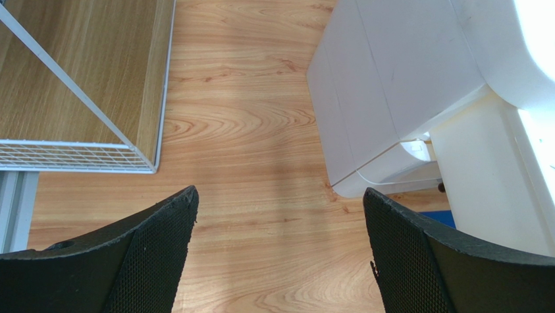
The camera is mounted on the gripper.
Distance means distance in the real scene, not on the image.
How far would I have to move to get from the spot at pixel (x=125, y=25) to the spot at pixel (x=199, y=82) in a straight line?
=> About 118 mm.
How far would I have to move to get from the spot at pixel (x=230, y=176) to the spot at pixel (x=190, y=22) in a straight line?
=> About 228 mm.
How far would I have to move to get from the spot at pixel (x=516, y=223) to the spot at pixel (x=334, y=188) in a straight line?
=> About 214 mm.
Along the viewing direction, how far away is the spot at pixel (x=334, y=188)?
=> About 346 mm.
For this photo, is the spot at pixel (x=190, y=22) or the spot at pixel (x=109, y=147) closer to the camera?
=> The spot at pixel (x=109, y=147).
